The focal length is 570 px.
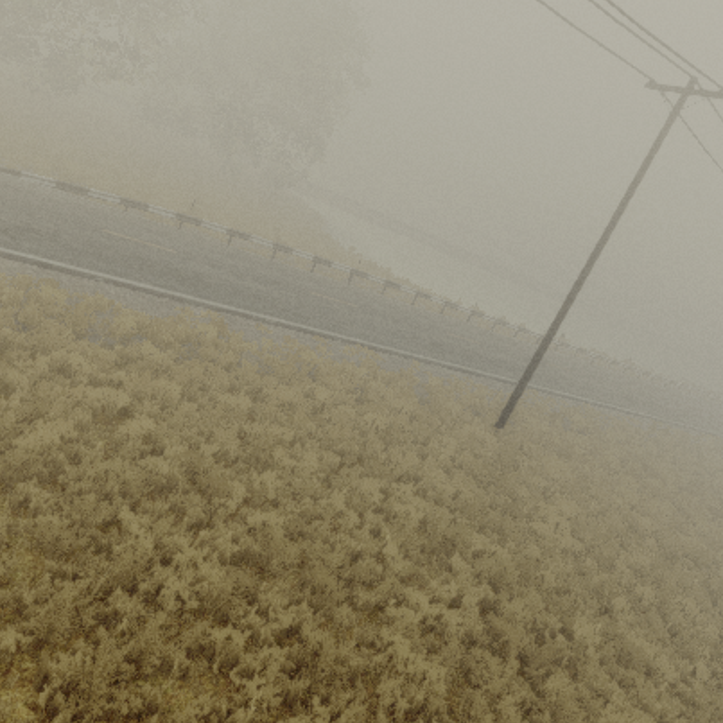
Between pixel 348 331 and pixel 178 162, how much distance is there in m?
23.5

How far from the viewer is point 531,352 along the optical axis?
31.9 meters

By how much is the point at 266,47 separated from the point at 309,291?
2287cm

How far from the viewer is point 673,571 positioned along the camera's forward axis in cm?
1353

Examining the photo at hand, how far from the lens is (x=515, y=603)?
10.3 m

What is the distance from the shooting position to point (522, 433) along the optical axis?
18778 millimetres

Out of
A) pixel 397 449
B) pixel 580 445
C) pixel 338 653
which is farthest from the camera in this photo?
pixel 580 445

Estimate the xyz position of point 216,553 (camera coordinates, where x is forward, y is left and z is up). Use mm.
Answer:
(9190, 2018, -2722)

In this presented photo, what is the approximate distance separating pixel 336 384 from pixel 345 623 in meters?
7.77

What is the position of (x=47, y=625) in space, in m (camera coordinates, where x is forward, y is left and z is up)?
(7.33, 3.36, -2.83)

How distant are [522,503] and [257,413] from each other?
6.91m

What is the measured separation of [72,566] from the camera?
8.15 m

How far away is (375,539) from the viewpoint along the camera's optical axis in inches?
429

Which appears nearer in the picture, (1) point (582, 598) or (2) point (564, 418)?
(1) point (582, 598)

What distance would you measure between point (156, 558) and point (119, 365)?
5.97 m

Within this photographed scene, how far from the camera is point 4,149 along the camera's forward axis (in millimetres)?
22912

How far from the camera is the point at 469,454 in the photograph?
15.1 m

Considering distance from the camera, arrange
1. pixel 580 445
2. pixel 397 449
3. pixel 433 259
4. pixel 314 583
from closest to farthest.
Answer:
1. pixel 314 583
2. pixel 397 449
3. pixel 580 445
4. pixel 433 259

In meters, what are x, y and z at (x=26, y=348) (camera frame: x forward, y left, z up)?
(12.19, 6.31, 0.35)

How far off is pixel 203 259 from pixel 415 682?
16258mm

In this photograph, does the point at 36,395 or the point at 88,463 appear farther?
the point at 36,395

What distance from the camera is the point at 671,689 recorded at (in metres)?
11.0

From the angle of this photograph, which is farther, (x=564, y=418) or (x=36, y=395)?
(x=564, y=418)
